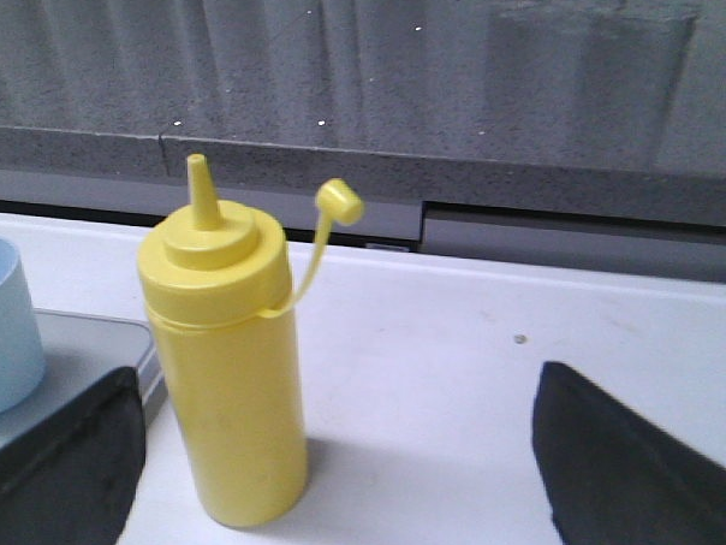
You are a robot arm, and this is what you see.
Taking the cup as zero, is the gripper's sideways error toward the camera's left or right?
right
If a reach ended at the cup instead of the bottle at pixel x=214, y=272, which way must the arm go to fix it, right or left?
right
